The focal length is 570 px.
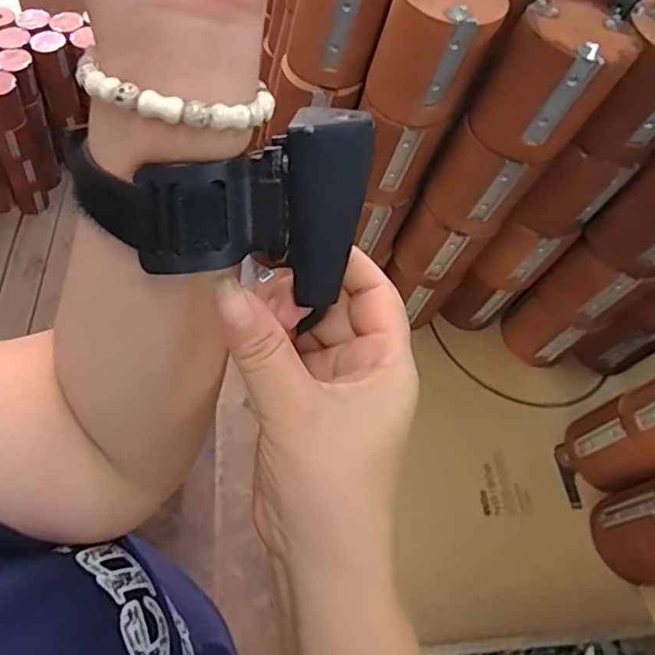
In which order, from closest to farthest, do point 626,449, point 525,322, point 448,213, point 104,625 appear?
point 104,625 → point 448,213 → point 626,449 → point 525,322

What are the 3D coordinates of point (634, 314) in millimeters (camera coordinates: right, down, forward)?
(312, -24, 666)

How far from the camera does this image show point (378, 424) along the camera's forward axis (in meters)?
0.205

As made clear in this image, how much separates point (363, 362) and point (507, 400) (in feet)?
1.820

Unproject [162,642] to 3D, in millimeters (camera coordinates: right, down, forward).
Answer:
(-69, 124, 251)

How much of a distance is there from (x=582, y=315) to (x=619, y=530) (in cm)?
20.4

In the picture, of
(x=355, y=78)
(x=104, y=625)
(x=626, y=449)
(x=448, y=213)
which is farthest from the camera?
(x=626, y=449)

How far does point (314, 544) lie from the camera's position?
19.9 cm

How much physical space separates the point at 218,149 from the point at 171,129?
17mm

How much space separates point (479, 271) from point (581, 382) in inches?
7.98

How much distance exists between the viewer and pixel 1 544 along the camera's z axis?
21.7 centimetres

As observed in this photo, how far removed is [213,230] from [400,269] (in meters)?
0.484

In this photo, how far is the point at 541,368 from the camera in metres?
0.760

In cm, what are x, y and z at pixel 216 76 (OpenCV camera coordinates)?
(-3.2, -7.4, 15.5)

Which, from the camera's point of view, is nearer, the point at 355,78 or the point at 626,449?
the point at 355,78

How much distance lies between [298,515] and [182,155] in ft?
0.397

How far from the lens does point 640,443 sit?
615 millimetres

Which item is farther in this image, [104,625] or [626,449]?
[626,449]

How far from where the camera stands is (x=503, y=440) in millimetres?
713

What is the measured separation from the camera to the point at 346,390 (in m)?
0.211

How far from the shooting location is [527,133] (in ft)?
1.466

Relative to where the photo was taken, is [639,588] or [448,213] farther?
[639,588]

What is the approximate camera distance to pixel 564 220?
558 mm
